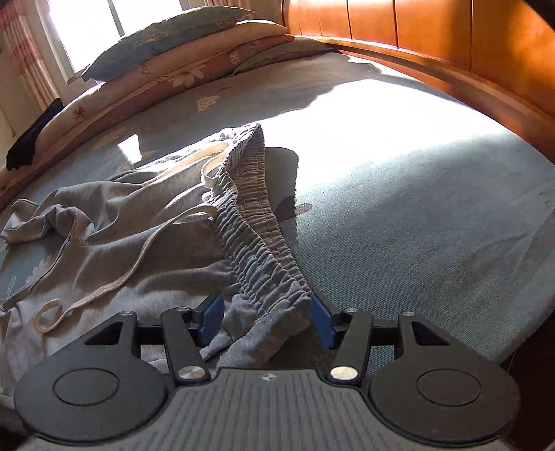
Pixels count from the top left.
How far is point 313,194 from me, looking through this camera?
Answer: About 280 millimetres
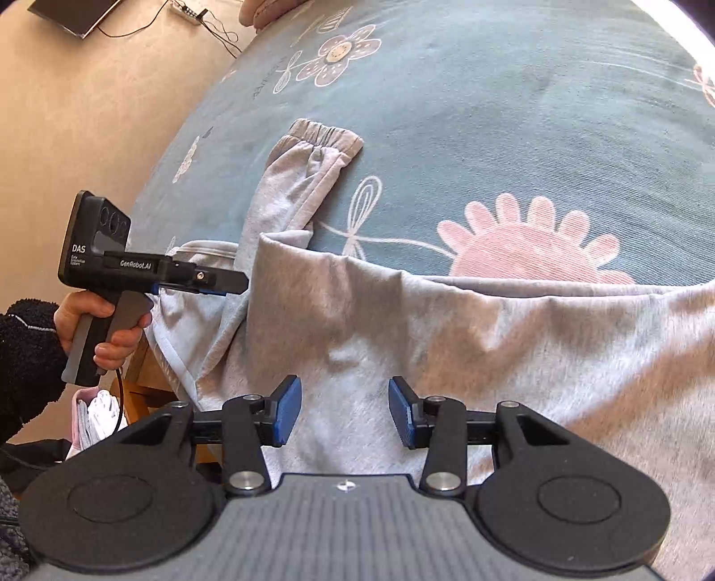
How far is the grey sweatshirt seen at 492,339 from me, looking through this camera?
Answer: About 149 millimetres
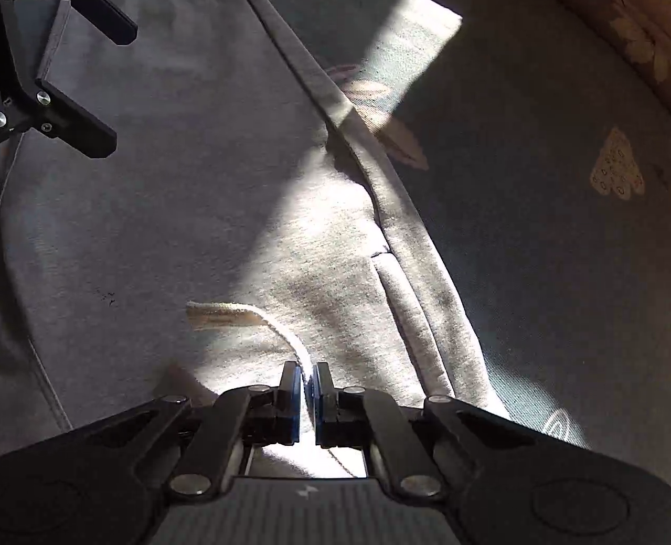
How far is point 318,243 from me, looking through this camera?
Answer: About 213 millimetres
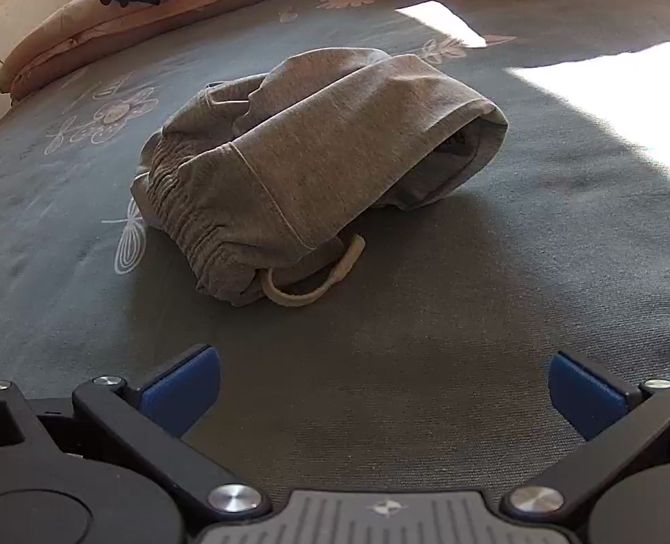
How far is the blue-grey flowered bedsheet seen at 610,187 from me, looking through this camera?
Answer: About 317 millimetres
